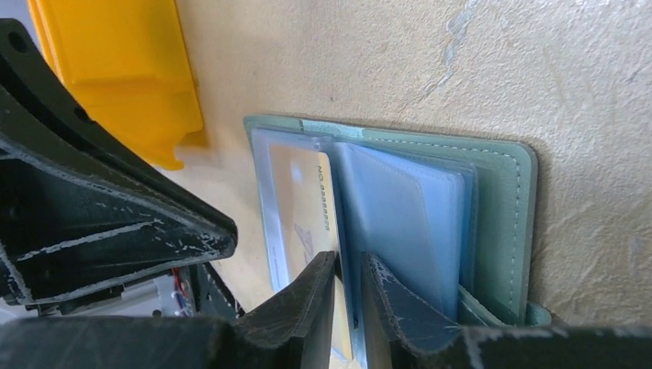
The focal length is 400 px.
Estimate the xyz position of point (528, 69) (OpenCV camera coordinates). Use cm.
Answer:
(4.4, -2.5, 8.5)

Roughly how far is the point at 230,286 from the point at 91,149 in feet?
0.725

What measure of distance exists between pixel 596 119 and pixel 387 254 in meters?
0.071

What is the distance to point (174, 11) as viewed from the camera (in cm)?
28.2

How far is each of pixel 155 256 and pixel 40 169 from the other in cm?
5.6

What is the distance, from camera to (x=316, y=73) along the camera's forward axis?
0.511 feet

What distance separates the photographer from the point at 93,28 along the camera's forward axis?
25.2cm

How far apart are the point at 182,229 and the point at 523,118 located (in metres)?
0.139

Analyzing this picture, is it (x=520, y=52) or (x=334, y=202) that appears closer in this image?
(x=520, y=52)

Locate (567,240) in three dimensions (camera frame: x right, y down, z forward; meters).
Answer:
(0.055, 0.013, 0.086)

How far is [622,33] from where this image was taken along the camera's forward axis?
6.8 cm

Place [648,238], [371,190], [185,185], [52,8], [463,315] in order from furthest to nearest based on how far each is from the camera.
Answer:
[185,185]
[52,8]
[371,190]
[463,315]
[648,238]

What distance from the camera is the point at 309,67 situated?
15.9 cm

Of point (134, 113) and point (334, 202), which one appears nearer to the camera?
point (334, 202)

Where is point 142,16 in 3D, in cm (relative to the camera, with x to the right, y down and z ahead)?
(-11.9, -10.9, 26.9)

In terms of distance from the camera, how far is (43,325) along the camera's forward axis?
3.5 centimetres

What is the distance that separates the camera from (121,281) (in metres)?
0.173

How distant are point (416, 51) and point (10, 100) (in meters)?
0.137

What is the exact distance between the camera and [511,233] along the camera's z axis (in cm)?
9.6

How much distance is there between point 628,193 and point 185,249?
16.1 centimetres

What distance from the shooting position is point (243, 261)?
301mm

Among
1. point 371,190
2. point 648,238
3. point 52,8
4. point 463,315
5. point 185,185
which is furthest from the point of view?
point 185,185
